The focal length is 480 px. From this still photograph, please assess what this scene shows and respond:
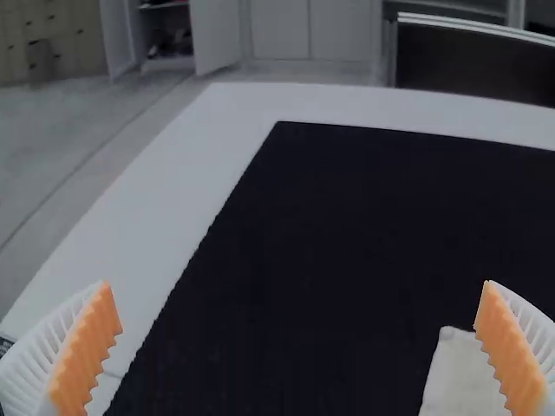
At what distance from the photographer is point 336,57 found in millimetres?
3515

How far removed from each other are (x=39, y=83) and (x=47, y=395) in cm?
517.3

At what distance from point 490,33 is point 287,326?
131.8 centimetres

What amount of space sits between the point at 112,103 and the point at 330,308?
344.2 centimetres

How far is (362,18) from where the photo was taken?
3.263 meters

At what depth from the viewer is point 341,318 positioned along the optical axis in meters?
0.434

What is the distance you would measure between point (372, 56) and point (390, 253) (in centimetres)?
320.1

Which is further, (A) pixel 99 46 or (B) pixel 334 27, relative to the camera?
(A) pixel 99 46

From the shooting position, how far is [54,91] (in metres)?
3.901

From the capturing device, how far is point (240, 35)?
3.558 meters

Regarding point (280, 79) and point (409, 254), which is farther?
point (280, 79)

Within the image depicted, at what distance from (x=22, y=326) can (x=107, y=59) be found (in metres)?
3.722

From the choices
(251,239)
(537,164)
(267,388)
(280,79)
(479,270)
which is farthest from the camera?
(280,79)

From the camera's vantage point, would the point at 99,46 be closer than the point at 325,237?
No

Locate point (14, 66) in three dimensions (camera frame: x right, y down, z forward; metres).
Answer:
(-3.242, -1.689, 4.141)

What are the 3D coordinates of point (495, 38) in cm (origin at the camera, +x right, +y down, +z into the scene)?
(63.6, -58.6, 135.2)

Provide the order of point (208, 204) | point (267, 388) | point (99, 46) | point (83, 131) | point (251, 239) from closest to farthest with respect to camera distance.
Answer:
point (267, 388) < point (251, 239) < point (208, 204) < point (83, 131) < point (99, 46)

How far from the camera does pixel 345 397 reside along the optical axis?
35.9 centimetres

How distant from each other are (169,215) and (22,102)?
13.859 ft

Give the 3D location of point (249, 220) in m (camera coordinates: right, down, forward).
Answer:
(-0.063, 0.005, 0.568)

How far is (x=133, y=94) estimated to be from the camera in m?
3.504

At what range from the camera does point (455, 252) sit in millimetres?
507

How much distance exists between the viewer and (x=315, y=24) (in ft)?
11.147
